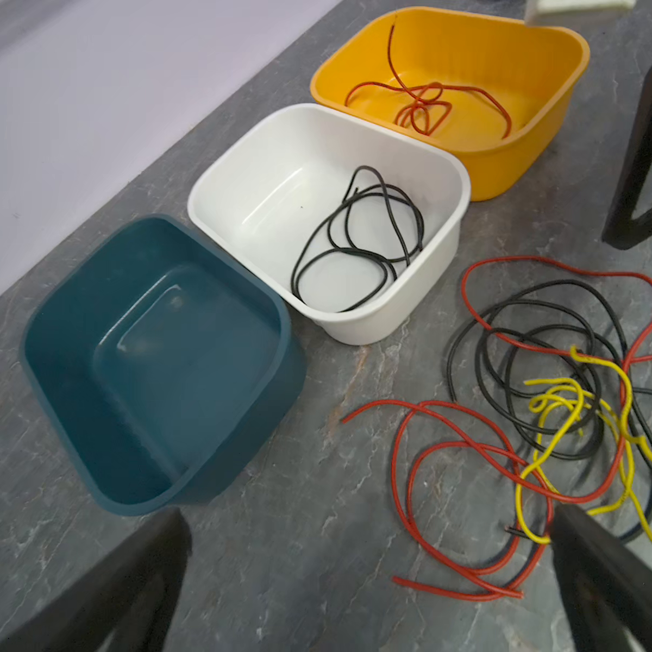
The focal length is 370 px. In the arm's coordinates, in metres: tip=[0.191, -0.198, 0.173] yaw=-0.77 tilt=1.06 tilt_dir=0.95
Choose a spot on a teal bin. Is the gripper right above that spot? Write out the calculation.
Teal bin: pixel (164, 356)
Going straight down, the gripper lands at: (424, 556)
Error right in the picture: about -0.227 m
Error up in the picture: about 0.154 m
Picture right, in the arm's axes = (cos(yaw), sin(yaw)) = (cos(-0.77), sin(-0.77)) = (0.718, -0.696)
Picture up, in the arm's axes = (-sin(yaw), cos(yaw)) = (0.696, 0.718)
Move = error right * picture right + error up * picture up = -0.227 * (0.718, -0.696) + 0.154 * (0.696, 0.718) = (-0.056, 0.269) m
Goal = tip + move = (0.191, -0.198) + (-0.056, 0.269) = (0.135, 0.071) m
Length of the move = sqrt((-0.056)^2 + 0.269^2) = 0.275 m
Lined up (within 0.02 m)? 0.275 >= 0.02, so no
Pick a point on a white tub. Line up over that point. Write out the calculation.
White tub: pixel (262, 198)
Going straight down, the gripper lands at: (424, 556)
Error right in the picture: about -0.142 m
Error up in the picture: about 0.318 m
Picture right, in the arm's axes = (cos(yaw), sin(yaw)) = (cos(-0.77), sin(-0.77)) = (0.718, -0.696)
Picture up, in the arm's axes = (-sin(yaw), cos(yaw)) = (0.696, 0.718)
Move = error right * picture right + error up * picture up = -0.142 * (0.718, -0.696) + 0.318 * (0.696, 0.718) = (0.119, 0.327) m
Goal = tip + move = (0.191, -0.198) + (0.119, 0.327) = (0.310, 0.129) m
Length of the move = sqrt(0.119^2 + 0.327^2) = 0.348 m
Lined up to begin with (within 0.02 m)? 0.348 >= 0.02, so no
